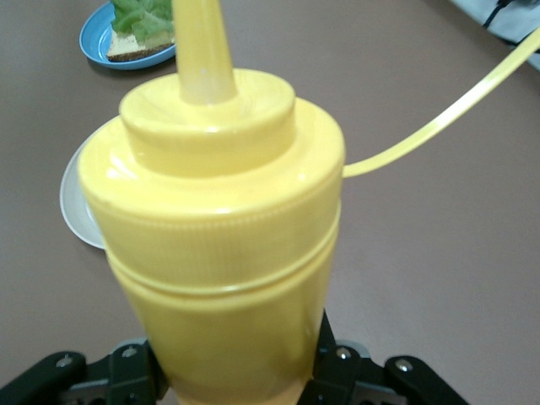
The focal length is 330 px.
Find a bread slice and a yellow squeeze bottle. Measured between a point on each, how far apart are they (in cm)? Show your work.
Bread slice: at (124, 50), depth ≈ 48.4 cm
Yellow squeeze bottle: at (211, 183), depth ≈ 6.9 cm
Gap in the image plane ≈ 30.7 cm
Depth gap = 48.4 - 6.9 = 41.5 cm
Straight-line distance = sqrt(gap in the image plane^2 + depth gap^2) = sqrt(30.7^2 + 41.5^2) = 51.6 cm
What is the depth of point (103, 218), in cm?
6.9
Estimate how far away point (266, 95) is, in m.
0.08
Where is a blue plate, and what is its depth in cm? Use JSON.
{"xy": [96, 33], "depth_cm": 52.0}
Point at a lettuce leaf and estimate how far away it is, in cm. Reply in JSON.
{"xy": [145, 18], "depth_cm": 49.2}
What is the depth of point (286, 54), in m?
0.46
